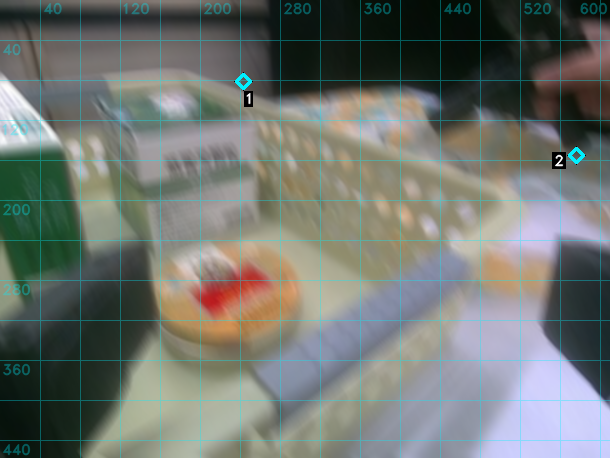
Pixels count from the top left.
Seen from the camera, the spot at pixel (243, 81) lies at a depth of one hundred eighty-one centimetres.
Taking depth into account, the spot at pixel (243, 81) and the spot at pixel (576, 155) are one hundred sixty-two centimetres apart.
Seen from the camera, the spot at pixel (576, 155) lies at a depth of thirty-nine centimetres.
